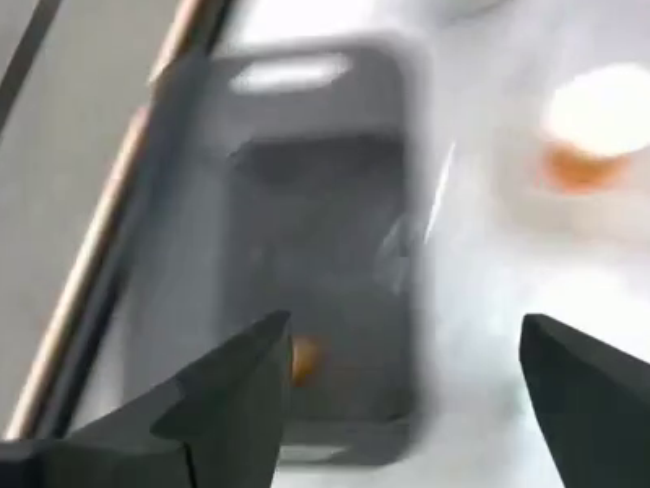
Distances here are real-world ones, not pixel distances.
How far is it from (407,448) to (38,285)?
1441 mm

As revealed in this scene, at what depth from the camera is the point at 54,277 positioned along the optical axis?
4.811 feet

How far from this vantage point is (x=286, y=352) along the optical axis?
9.8cm

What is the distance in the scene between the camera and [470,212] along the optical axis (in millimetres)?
305

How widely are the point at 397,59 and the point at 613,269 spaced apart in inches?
7.27

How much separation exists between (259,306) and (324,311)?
0.132 ft

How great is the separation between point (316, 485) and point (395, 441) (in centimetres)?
5.0

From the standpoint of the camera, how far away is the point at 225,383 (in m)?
0.074

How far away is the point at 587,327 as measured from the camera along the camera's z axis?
0.276 metres

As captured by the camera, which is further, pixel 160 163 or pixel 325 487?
pixel 160 163

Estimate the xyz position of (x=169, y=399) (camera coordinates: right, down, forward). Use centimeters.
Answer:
(-2.0, 2.0, 7.0)

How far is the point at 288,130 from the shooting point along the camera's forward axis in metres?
0.342

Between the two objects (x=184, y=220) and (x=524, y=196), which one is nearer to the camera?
(x=524, y=196)

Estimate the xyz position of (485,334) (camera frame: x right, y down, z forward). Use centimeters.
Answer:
(8.9, 5.0, 28.7)

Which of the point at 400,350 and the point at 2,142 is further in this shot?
the point at 2,142

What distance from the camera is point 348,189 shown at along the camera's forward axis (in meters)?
0.325

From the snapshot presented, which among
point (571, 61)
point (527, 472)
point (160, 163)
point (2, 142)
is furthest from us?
point (2, 142)

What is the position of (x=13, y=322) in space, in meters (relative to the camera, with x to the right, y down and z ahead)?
(-0.827, 0.210, 1.456)

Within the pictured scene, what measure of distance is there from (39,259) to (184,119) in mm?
1324

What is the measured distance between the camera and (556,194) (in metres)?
0.295

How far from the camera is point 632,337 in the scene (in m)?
0.269

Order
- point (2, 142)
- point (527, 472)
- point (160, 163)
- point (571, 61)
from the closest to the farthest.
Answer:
point (527, 472) < point (571, 61) < point (160, 163) < point (2, 142)

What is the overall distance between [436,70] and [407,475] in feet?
0.794
